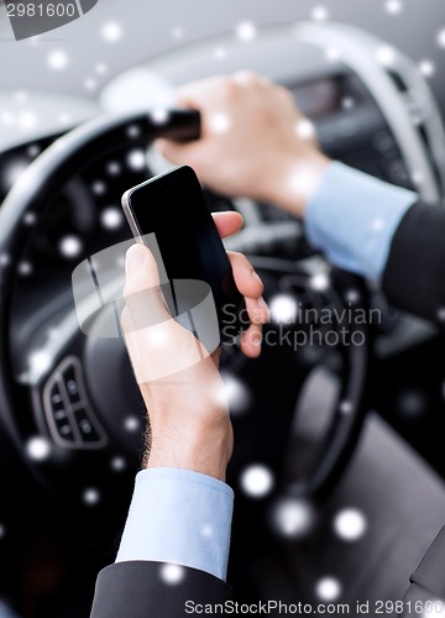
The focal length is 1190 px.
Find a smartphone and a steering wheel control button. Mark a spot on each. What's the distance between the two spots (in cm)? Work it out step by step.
Smartphone: at (186, 246), depth: about 74.6 cm
Steering wheel control button: at (71, 409), depth: about 91.7 cm
Difference in the image plane: about 15.0 cm
Depth difference = 91.7 - 74.6 = 17.1 cm
Distance = sqrt(difference in the image plane^2 + depth difference^2) = sqrt(15.0^2 + 17.1^2) = 22.7 cm
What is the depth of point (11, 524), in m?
0.968
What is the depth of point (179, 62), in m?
1.279
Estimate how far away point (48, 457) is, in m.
0.896
